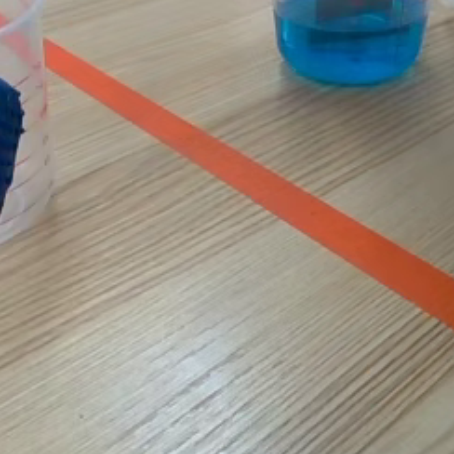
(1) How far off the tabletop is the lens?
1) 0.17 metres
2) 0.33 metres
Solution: 1
